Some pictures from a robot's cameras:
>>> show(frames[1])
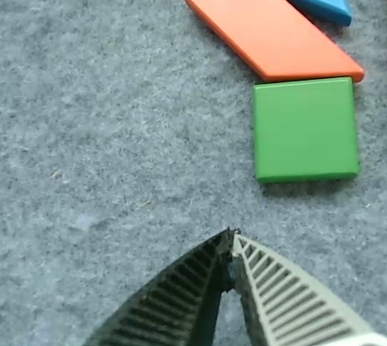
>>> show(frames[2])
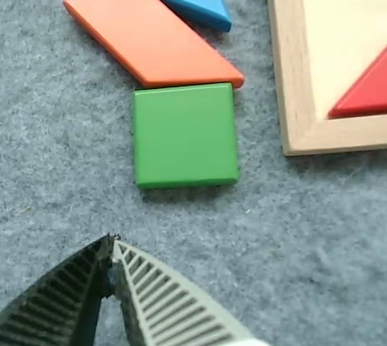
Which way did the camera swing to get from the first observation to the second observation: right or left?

right

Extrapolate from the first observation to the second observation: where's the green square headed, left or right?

left

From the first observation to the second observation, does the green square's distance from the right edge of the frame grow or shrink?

grow

